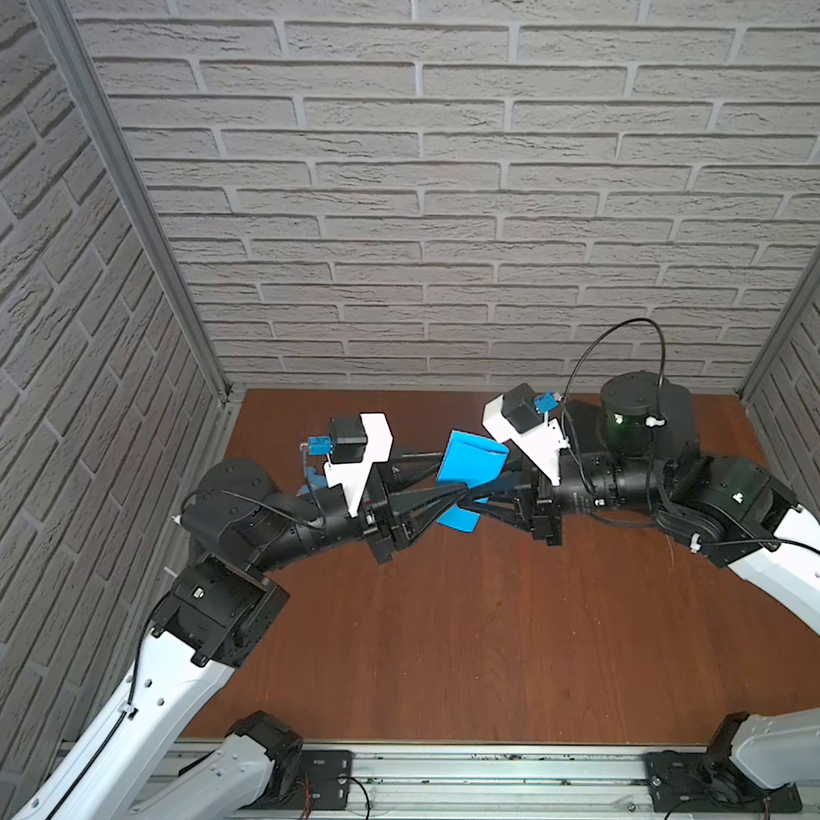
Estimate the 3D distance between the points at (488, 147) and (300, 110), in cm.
29.0
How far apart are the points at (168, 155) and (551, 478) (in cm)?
82.1
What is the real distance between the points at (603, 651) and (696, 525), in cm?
51.5
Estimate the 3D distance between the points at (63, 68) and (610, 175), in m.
0.809
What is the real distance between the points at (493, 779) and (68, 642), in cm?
63.3
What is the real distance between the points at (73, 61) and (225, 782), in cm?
93.9
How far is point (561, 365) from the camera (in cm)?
122.1
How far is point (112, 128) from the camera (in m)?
0.832
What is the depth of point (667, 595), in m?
0.935
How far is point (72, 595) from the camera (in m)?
0.797
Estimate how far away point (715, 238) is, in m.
0.988
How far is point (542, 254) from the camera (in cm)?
101.4
